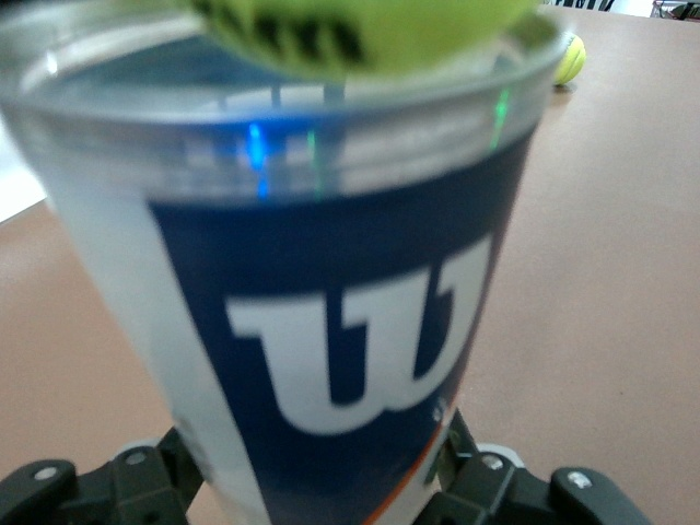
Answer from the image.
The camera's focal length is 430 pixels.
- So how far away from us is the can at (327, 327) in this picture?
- About 7.4 cm from the camera.
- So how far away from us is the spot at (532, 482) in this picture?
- About 10.9 cm from the camera.
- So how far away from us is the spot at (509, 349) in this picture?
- About 27.0 cm from the camera.
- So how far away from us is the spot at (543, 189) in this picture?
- About 40.7 cm from the camera.
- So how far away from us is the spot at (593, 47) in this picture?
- About 74.5 cm from the camera.
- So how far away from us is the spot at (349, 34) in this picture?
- About 12.5 cm from the camera.
